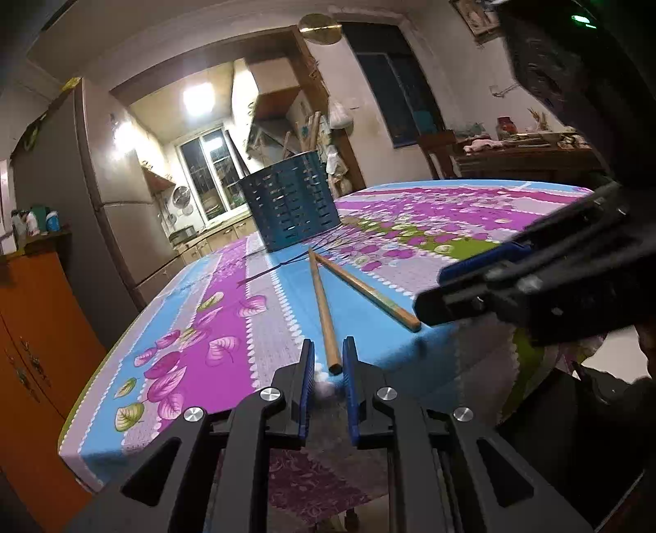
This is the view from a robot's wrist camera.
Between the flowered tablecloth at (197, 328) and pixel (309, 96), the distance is 197 cm.
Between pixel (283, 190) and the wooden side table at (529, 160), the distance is 96 cm.
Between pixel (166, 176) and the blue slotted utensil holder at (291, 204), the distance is 302 cm.
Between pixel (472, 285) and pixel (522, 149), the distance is 107 cm.
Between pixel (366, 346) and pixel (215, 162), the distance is 393 cm.
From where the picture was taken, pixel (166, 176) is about 245 cm away.
